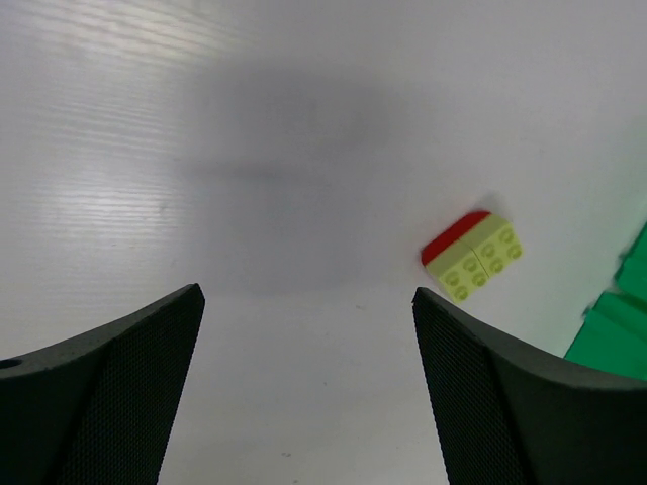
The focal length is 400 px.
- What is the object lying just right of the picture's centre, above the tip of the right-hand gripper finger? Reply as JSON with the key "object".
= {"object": "joined toy building bricks"}
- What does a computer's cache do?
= It keeps frequently used data close at hand so it can be reached faster.
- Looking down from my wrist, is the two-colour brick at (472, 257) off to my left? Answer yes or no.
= No.
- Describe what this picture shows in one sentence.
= Two dark gripper fingers reach over a pale grey surface where a small red and pale yellow cluster of studded toy bricks lies, with something green at the right edge.
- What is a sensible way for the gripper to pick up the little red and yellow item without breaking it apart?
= Grip it gently across both colours at once so the joined pieces stay together.
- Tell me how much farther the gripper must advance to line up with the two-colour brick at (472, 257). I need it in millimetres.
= 88
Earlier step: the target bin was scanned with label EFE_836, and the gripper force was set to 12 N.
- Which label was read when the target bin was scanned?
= EFE_836
